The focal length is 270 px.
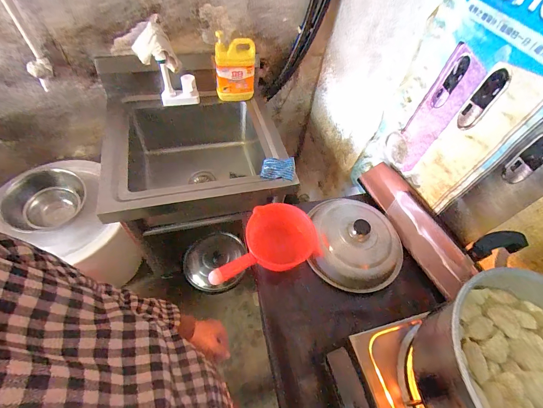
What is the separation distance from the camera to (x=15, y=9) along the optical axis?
896mm

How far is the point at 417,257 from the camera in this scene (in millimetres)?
759

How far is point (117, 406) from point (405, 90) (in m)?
0.880

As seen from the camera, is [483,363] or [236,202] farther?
[236,202]

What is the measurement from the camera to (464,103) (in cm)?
63.4

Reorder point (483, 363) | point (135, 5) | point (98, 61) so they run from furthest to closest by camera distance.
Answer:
point (98, 61), point (135, 5), point (483, 363)

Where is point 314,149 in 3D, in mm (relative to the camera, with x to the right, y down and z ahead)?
(228, -290, 1448)

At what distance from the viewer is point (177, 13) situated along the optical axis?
1.003 m

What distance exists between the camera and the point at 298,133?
1.519 metres

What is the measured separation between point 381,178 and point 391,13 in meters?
0.478

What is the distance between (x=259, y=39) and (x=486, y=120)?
2.797 feet

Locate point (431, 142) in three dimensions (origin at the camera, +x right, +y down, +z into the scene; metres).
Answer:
(0.434, -0.166, 0.740)

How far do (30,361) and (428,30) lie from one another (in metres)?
0.920

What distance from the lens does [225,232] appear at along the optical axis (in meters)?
1.464

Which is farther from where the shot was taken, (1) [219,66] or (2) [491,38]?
(1) [219,66]

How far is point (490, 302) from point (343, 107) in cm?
85.6

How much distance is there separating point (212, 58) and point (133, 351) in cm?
102.6

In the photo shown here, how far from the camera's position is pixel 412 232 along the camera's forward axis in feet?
2.595

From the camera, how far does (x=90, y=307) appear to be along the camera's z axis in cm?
24.1

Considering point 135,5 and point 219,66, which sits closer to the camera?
point 135,5

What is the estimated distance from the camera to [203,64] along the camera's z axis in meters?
1.041

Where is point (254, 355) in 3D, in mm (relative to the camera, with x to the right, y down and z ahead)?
(-81, 709, 1278)

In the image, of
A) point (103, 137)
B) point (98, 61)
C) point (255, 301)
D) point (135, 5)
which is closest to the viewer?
point (135, 5)
